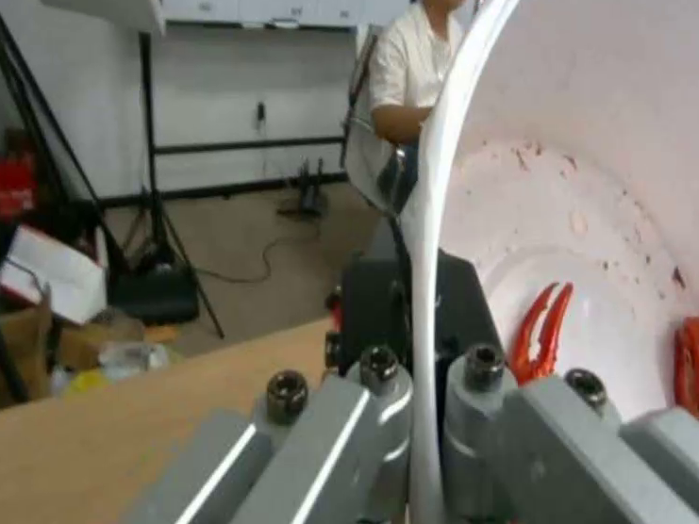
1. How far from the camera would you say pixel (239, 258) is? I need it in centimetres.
Somewhere near 256.2 cm.
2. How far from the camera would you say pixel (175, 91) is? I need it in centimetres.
Somewhere near 260.3 cm.
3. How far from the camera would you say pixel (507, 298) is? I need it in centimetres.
Somewhere near 19.6 cm.
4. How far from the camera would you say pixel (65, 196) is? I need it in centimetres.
Somewhere near 228.6 cm.
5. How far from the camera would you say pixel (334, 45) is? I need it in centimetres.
Somewhere near 298.6 cm.
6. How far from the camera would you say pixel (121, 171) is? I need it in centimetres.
Somewhere near 265.1 cm.
